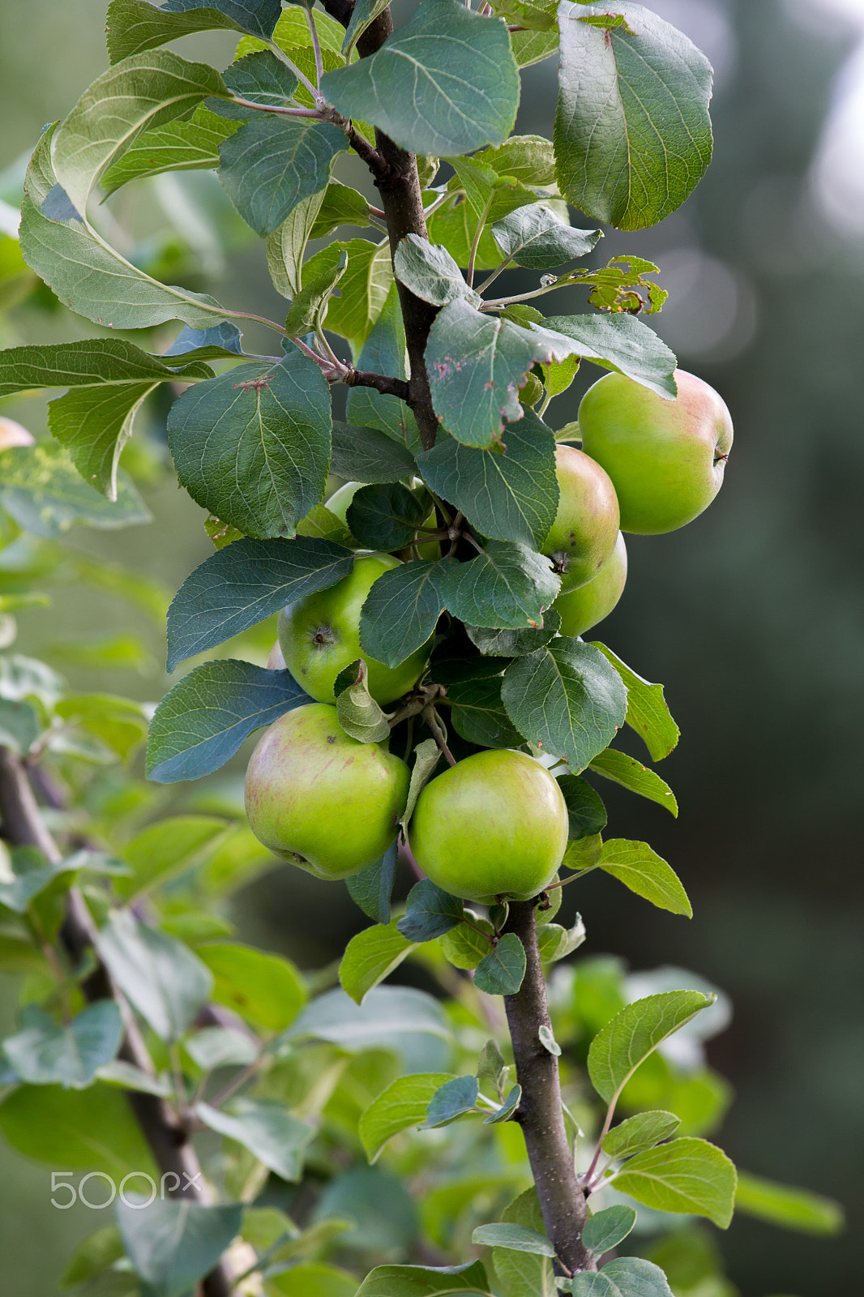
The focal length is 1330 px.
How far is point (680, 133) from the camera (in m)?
0.481
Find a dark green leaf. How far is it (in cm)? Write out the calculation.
Pixel: (248, 589)
Opposite edges: (168, 629), (343, 545)
Apparent size = sqrt((343 - 168)^2 + (629 - 545)^2) = 194 px
True size: about 7.5 cm
Distance = focal length * true size / apparent size = 1330 * 7.5 / 194 = 51.4 cm
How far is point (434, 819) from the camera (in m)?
0.501
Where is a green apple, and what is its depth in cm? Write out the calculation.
Pixel: (323, 794)
Opposite edges: (270, 726), (376, 859)
Apparent size = sqrt((376 - 270)^2 + (859 - 726)^2) = 170 px
True size: about 6.4 cm
Distance = focal length * true size / apparent size = 1330 * 6.4 / 170 = 50.1 cm
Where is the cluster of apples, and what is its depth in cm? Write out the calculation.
Pixel: (487, 788)
Opposite edges: (311, 873), (704, 383)
Apparent size = sqrt((704 - 311)^2 + (873 - 383)^2) = 628 px
True size: about 24.0 cm
Distance = focal length * true size / apparent size = 1330 * 24.0 / 628 = 50.8 cm
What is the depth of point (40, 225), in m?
0.493
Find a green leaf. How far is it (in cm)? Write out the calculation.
Pixel: (97, 265)
Opposite edges: (23, 205), (207, 327)
Apparent size = sqrt((207 - 23)^2 + (327 - 205)^2) = 221 px
True size: about 8.4 cm
Distance = focal length * true size / apparent size = 1330 * 8.4 / 221 = 50.6 cm
